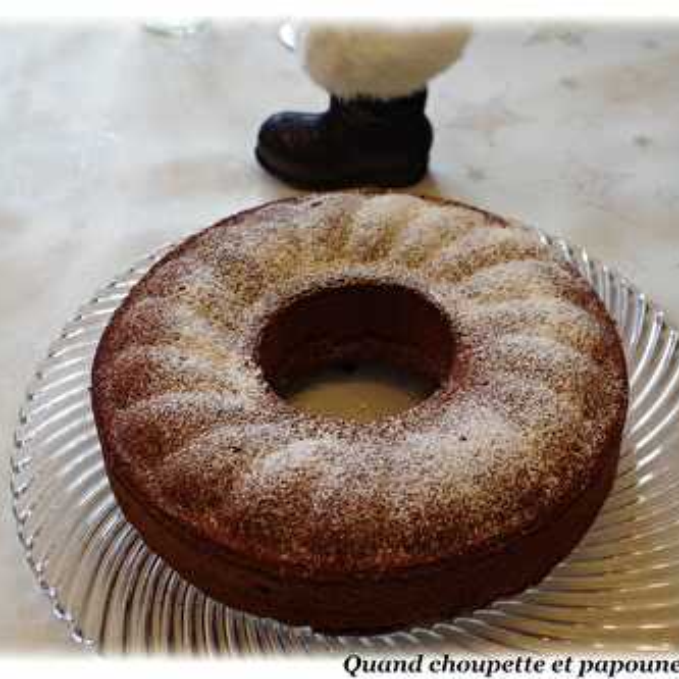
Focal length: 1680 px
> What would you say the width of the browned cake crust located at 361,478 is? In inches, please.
Close to 9.2 inches.
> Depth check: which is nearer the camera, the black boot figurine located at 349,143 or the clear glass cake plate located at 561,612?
The clear glass cake plate is nearer.
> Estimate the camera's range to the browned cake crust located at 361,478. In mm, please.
I'd estimate 714 millimetres.
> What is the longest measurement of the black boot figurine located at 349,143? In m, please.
Around 0.098 metres, longest side.
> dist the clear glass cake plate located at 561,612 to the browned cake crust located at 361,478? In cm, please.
Approximately 11.1 centimetres.
